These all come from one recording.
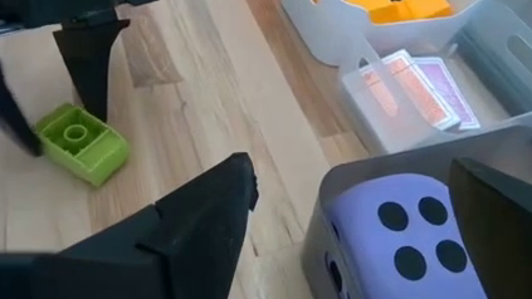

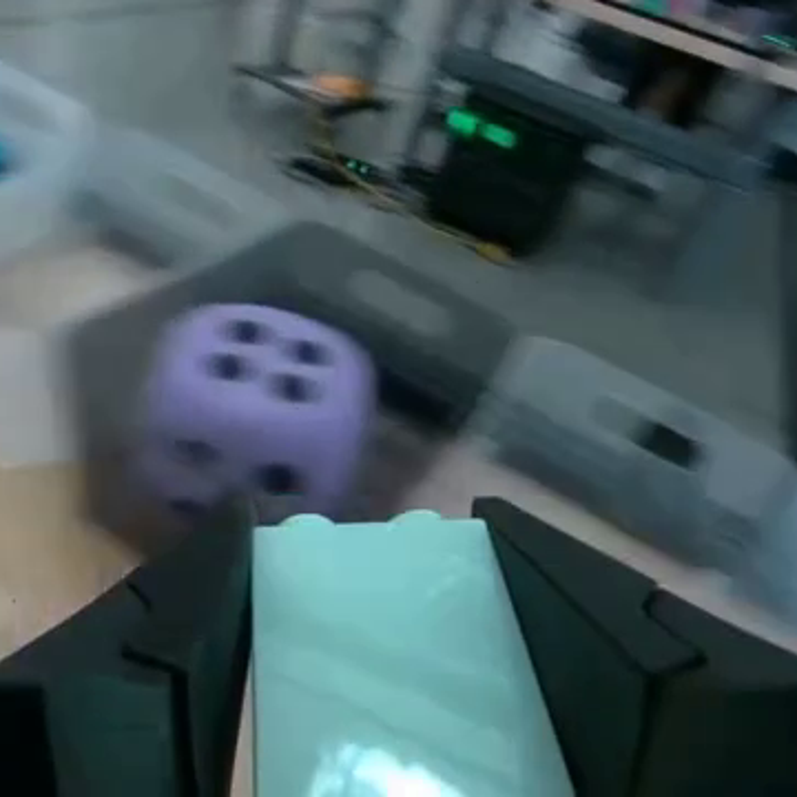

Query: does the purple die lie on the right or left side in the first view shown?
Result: right
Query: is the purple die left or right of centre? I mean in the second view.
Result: left
